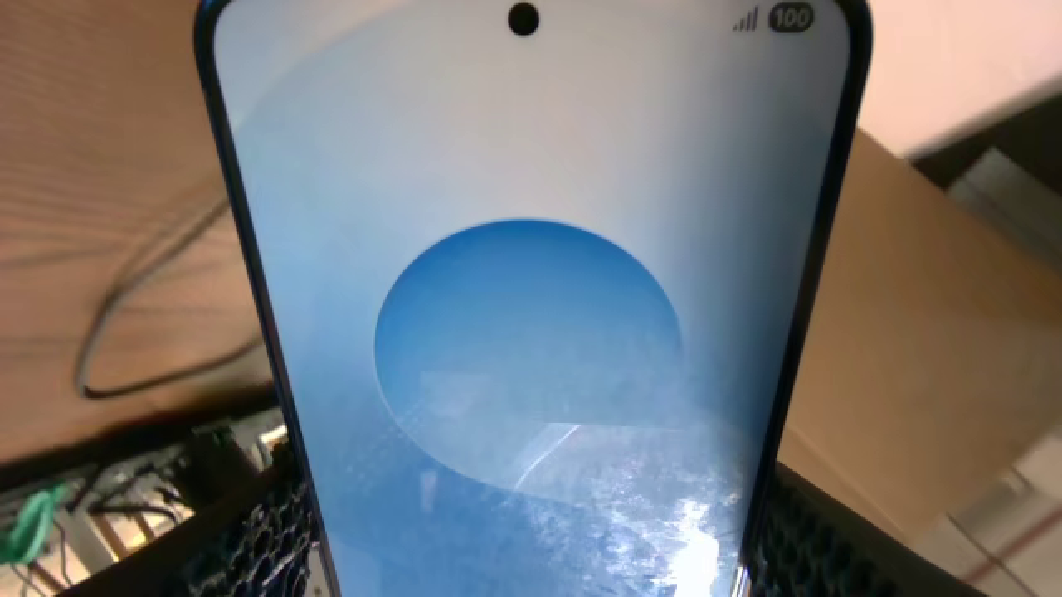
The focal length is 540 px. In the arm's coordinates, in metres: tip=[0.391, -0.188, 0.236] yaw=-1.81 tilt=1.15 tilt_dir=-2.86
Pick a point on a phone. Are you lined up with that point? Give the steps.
Phone: pixel (533, 174)
Going straight down, the gripper lands at: (529, 490)
Offset right in the image ~ 0.032 m
Offset up in the image ~ 0.036 m
Image right, in the arm's axes = (cos(yaw), sin(yaw)) = (cos(-1.81), sin(-1.81)) = (-0.237, -0.972)
Image up, in the arm's axes = (-sin(yaw), cos(yaw)) = (0.972, -0.237)
Move = offset right * image right + offset up * image up = 0.032 * (-0.237, -0.972) + 0.036 * (0.972, -0.237) = (0.027, -0.040) m
Goal = tip + move = (0.391, -0.188) + (0.027, -0.040) = (0.418, -0.228) m
Length of the move = sqrt(0.027**2 + (-0.040)**2) = 0.048 m
Lined up (within 0.02 m)? 0.048 >= 0.02, so no
